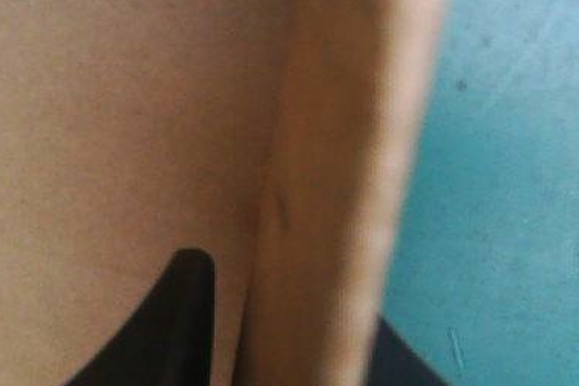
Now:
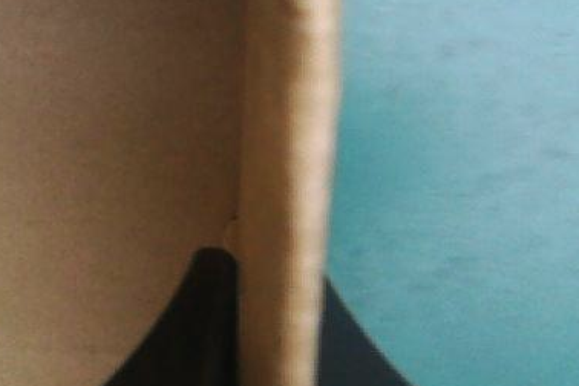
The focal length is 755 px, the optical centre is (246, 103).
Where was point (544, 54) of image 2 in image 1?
out of view
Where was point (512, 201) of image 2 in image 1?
out of view
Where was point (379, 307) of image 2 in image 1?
out of view
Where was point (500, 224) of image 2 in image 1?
out of view
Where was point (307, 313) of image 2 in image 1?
on the gripper
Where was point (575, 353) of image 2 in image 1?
out of view
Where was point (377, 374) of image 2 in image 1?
on the gripper
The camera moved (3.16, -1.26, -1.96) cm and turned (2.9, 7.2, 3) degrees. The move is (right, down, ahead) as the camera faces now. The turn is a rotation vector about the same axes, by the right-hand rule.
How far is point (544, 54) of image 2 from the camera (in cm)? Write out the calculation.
Same point in image 1: out of view, so can't triangulate
Depth ≈ 16.1 cm
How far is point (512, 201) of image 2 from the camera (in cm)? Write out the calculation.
Same point in image 1: out of view, so can't triangulate
Depth ≈ 16.6 cm
